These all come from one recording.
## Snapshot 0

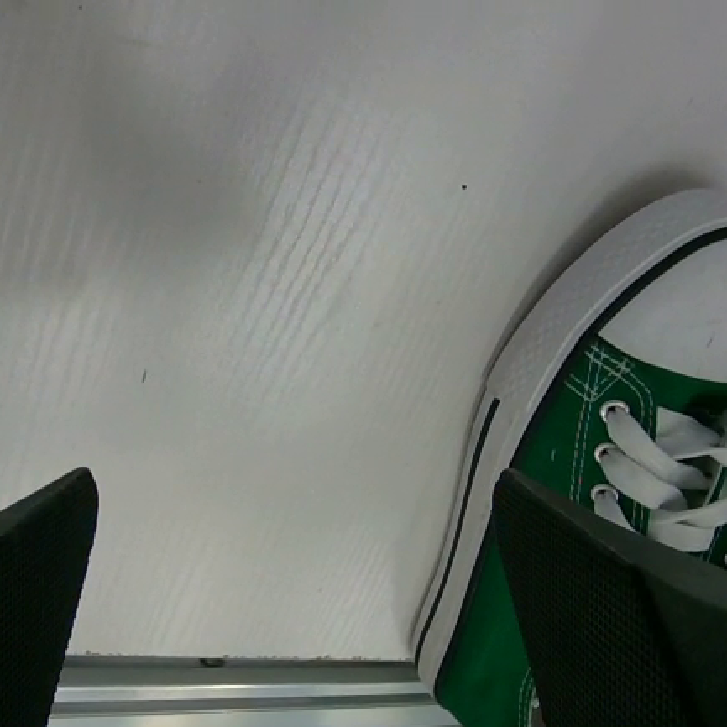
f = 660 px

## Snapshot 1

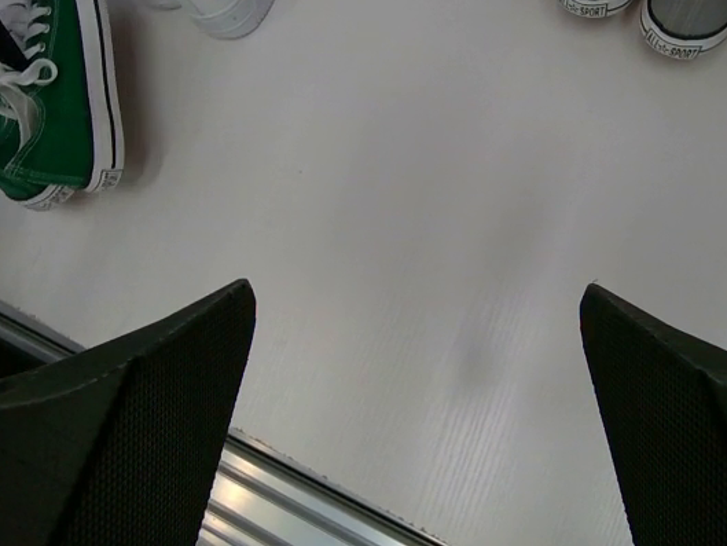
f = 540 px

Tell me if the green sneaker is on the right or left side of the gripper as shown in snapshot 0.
right
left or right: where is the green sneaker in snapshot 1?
left
